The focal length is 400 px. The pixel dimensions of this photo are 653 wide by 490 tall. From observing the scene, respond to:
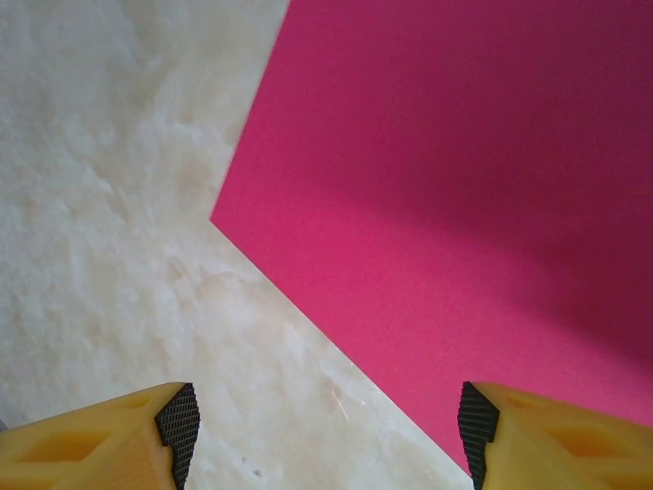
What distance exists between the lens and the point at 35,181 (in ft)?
1.033

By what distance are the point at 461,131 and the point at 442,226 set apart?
0.029 meters

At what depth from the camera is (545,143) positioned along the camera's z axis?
0.107 metres

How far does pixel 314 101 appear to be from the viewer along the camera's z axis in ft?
0.489

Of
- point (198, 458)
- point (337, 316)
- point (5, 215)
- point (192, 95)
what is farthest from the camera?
point (5, 215)

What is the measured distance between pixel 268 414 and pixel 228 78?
15.4cm

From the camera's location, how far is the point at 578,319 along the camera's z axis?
0.354ft

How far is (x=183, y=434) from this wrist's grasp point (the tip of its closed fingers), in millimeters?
33

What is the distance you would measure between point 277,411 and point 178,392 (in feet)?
0.358

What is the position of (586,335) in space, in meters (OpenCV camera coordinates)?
(0.070, 0.023, 0.107)

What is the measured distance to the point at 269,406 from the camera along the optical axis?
0.186 meters

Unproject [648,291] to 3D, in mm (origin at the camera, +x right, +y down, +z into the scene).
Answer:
(80, 10, 98)

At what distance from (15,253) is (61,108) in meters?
0.168

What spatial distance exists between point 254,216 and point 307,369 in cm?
6.9

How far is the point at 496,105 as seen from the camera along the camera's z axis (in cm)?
11.3

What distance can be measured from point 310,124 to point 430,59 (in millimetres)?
49

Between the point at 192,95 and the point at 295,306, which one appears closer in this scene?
the point at 295,306

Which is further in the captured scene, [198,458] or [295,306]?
[198,458]

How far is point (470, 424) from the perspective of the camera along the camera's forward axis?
87 millimetres

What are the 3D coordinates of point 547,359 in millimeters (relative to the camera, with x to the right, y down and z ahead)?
(63, 32, 114)

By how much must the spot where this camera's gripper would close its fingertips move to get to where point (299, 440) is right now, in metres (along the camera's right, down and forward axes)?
(-0.013, 0.049, 0.084)

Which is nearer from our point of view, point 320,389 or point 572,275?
point 572,275

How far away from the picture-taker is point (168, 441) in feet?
0.260

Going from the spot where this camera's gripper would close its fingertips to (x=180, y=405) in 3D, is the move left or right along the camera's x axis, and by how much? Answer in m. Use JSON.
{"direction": "left", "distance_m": 0.032}

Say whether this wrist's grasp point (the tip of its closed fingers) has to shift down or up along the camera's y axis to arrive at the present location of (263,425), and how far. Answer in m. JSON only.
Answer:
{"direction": "down", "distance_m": 0.048}

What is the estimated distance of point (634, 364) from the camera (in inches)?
4.01

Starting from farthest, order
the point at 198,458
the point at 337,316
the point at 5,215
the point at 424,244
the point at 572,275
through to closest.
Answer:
the point at 5,215 → the point at 198,458 → the point at 337,316 → the point at 424,244 → the point at 572,275
